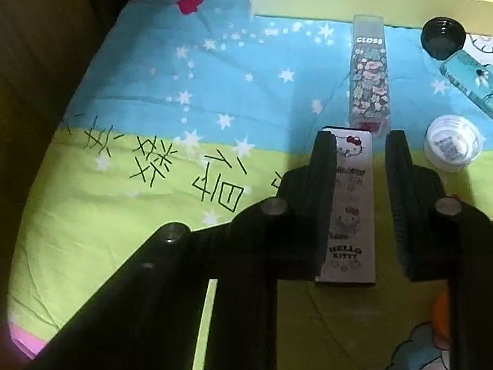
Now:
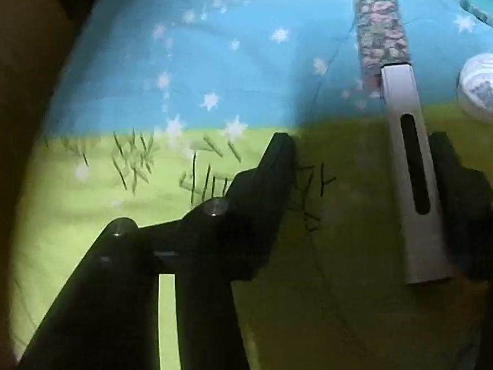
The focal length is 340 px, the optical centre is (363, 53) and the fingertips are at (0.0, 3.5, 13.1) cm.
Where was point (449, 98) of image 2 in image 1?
[416, 147]
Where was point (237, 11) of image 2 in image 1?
[252, 47]
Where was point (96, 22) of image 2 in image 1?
[122, 33]
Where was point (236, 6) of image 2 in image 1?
[252, 42]
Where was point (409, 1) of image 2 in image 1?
[396, 62]
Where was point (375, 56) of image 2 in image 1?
[362, 107]
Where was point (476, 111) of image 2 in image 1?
[436, 160]
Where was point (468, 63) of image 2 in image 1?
[436, 121]
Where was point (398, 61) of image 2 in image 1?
[379, 114]
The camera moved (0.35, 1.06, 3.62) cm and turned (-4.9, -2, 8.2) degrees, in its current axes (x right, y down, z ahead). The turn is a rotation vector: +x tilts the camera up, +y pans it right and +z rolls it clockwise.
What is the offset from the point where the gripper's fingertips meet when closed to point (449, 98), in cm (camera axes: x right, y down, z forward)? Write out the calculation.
Same point in image 1: (416, 147)
Lens distortion: small
Without the rotation = (416, 147) rotated by (4.9, 2, -8.2) degrees = (438, 108)
Parallax in x = 438 − 449 = -11 px
Pixels from centre = 438 − 363 = 75 px
Depth = (focal length × move right − pixels from centre × move ahead) ÷ parallax = (340 × 0.35 − 75 × 3.62) ÷ (-11) = (119 − 271.5) ÷ (-11) = -152.5 ÷ (-11) = 13.9 cm
Right of the camera = (x − centre x) × depth ÷ focal length = (449 − 363) × 13.9 ÷ 340 = 3.5 cm
Down from the camera = (y − centre y) × depth ÷ focal length = (98 − 53) × 13.9 ÷ 340 = 1.8 cm
From the fingertips = (right, down, depth) − fingertips = (3.5, 1.8, 13.9) − (0.0, 3.5, 13.1) = (3.5, -1.7, 0.8) cm
Between the fingers? maybe
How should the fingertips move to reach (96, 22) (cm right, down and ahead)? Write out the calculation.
Same point in image 1: (122, 33)
Lens distortion: too large to triangulate
Depth by eye ≈ 16.7 cm
Right of the camera ≈ -16.9 cm
Down from the camera ≈ -1.9 cm
From the fingertips = (right, down, depth) − fingertips = (-16.9, -1.9, 16.7) − (0.0, 3.5, 13.1) = (-16.9, -5.4, 3.6) cm
Between the fingers? no
